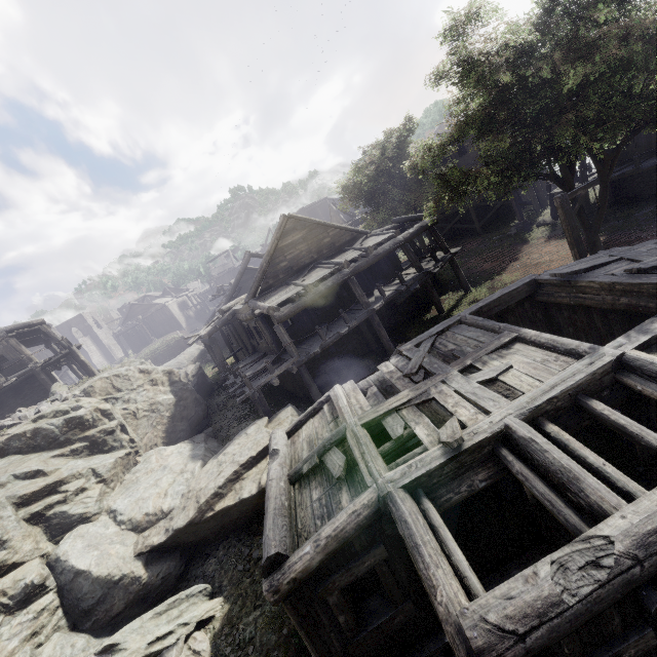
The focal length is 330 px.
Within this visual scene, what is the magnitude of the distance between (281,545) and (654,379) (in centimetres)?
642

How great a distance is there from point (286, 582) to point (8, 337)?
26496 mm

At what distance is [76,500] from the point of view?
441 inches

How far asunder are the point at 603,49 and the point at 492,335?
9.99 metres

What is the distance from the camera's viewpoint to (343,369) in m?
18.1

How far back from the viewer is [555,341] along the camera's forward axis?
6.50 meters

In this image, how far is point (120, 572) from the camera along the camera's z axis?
367 inches

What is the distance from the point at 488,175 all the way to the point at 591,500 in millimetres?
16653

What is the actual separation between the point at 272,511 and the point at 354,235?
16203 millimetres

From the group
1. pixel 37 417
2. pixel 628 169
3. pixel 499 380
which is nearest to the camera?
pixel 499 380

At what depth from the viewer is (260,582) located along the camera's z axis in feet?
28.8

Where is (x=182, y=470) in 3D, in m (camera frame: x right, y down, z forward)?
(-5.72, 5.56, 12.84)

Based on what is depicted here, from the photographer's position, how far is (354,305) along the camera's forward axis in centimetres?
1823

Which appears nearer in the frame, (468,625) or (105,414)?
(468,625)

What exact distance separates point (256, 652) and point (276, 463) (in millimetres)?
3977

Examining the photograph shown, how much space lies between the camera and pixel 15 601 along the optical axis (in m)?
8.47

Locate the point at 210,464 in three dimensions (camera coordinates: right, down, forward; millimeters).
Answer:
(-4330, 5011, 12102)

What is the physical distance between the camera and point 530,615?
126 inches

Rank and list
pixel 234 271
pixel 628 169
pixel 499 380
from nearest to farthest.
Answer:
pixel 499 380, pixel 628 169, pixel 234 271

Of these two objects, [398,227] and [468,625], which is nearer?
[468,625]

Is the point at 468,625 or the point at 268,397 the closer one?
the point at 468,625

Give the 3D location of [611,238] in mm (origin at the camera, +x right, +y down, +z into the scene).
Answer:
(14905, -4734, 17312)

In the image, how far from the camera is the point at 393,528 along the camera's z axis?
537 centimetres
